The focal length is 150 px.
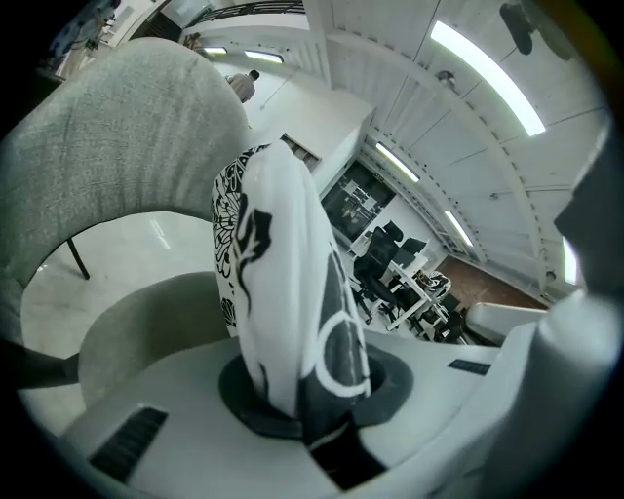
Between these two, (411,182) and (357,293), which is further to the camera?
(411,182)

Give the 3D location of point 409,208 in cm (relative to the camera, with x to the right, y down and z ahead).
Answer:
(304.3, -118.8, 395.6)

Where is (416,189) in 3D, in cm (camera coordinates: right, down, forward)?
(291.7, -157.8, 340.0)

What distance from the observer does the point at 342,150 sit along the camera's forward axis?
2578 mm

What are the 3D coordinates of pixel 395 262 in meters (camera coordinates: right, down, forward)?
(1.238, 0.237, 1.982)

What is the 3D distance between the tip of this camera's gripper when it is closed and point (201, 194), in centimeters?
29.3

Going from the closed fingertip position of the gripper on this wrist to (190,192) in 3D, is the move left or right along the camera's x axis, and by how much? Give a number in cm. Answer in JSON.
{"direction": "left", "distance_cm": 23.1}

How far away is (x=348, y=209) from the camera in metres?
4.243

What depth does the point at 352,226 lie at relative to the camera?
4336mm

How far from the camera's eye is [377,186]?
400.2cm

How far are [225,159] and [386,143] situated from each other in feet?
12.435

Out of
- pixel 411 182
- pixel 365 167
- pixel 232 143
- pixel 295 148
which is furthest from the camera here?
pixel 365 167

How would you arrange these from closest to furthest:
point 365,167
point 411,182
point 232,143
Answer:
1. point 232,143
2. point 411,182
3. point 365,167

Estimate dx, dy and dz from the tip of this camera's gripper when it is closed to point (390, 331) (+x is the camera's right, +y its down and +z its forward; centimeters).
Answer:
(113.4, 117.8, 168.3)

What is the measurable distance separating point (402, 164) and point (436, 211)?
79.55 inches

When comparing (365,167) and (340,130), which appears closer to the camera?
(340,130)

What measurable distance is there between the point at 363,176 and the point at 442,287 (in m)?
3.548

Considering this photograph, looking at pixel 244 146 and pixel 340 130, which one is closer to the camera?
pixel 244 146

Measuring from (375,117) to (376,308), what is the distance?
349.5 cm

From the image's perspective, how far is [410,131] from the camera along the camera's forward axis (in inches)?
76.67

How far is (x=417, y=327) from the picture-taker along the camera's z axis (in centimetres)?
276.3

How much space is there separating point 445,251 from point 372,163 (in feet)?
12.517

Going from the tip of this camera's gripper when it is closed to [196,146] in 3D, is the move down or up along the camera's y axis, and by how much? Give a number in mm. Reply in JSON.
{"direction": "up", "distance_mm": 223}

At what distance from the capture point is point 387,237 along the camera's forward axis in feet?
5.823

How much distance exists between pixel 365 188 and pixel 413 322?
3781mm

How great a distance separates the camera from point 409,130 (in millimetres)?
1946

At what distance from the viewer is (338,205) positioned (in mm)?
4256
